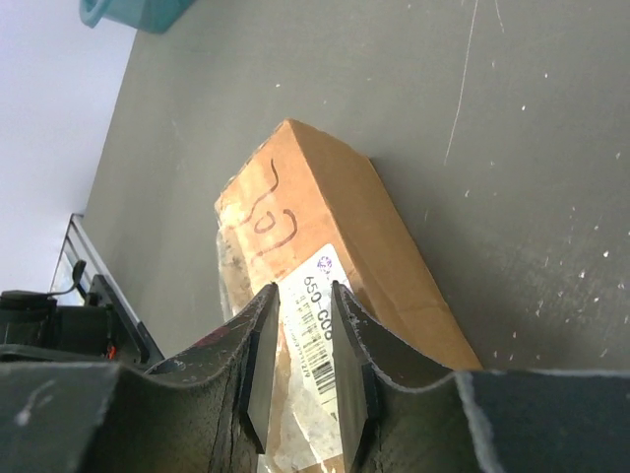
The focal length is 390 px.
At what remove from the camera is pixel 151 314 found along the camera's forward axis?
1.386ft

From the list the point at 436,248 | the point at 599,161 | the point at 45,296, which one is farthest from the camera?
the point at 45,296

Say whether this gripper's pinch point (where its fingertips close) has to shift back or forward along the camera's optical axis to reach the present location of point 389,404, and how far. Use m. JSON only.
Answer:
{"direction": "back", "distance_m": 0.101}

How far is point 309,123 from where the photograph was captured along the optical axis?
288 millimetres

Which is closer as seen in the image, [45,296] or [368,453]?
[368,453]

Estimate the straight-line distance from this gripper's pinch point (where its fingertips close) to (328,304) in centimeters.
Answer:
1.3

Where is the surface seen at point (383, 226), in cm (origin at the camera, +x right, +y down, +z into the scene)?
(3.4, -0.7, 19.3)

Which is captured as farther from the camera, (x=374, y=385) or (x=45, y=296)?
(x=45, y=296)

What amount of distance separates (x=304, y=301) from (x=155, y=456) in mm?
125

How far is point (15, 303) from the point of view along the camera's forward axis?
0.379 meters

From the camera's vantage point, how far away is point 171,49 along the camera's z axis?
0.489 m

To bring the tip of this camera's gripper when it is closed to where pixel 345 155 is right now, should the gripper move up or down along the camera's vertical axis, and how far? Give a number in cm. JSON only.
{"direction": "up", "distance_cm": 6.7}

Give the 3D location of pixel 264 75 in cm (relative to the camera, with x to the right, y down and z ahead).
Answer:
(-4.5, -14.4, 33.8)

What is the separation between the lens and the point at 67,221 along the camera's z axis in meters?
0.681

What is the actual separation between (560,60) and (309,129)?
0.398 feet

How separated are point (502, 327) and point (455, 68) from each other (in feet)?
0.460

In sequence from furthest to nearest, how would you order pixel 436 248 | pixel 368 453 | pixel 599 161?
pixel 436 248, pixel 599 161, pixel 368 453

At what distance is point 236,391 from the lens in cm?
6.4

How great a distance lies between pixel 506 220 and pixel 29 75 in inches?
26.74

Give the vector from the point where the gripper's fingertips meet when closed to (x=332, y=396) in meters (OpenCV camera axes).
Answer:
(0.010, 0.040, -0.002)

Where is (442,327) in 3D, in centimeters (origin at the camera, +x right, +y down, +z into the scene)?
(5.8, 4.0, 17.4)

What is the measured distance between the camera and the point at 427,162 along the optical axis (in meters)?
0.216

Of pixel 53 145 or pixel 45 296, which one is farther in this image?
pixel 53 145

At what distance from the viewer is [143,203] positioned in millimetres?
480

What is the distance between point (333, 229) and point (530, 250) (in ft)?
0.301

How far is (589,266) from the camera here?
0.517 ft

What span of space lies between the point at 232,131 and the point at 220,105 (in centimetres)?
4.3
